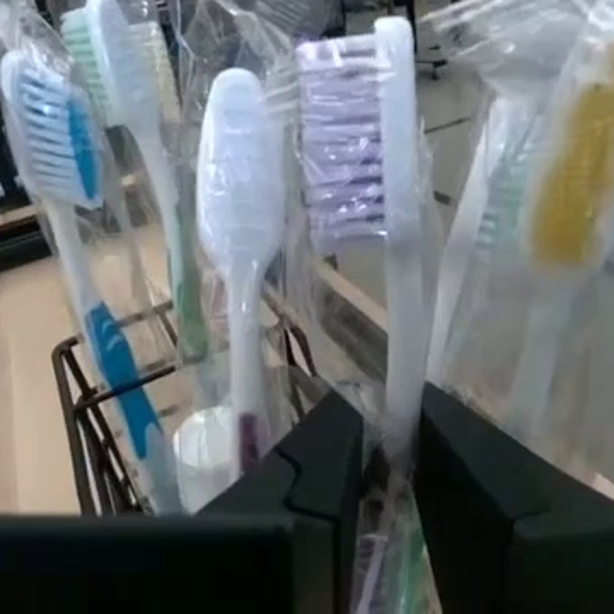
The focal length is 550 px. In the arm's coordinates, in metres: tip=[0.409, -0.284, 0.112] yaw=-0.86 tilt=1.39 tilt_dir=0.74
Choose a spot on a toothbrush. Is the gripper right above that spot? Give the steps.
Toothbrush: at (53, 145)
Where the gripper would land: (387, 402)
Offset right in the image ~ -0.062 m
Offset up in the image ~ 0.032 m
Image right, in the arm's axes = (cos(yaw), sin(yaw)) = (cos(-0.86), sin(-0.86)) = (0.652, -0.758)
Image up, in the arm's axes = (-sin(yaw), cos(yaw)) = (0.758, 0.652)
Move = offset right * image right + offset up * image up = -0.062 * (0.652, -0.758) + 0.032 * (0.758, 0.652) = (-0.016, 0.068) m
Target = tip + move = (0.409, -0.284) + (-0.016, 0.068) = (0.393, -0.216) m
Length of the move = sqrt((-0.016)**2 + 0.068**2) = 0.070 m
Lined up (within 0.02 m)? 0.070 >= 0.02, so no
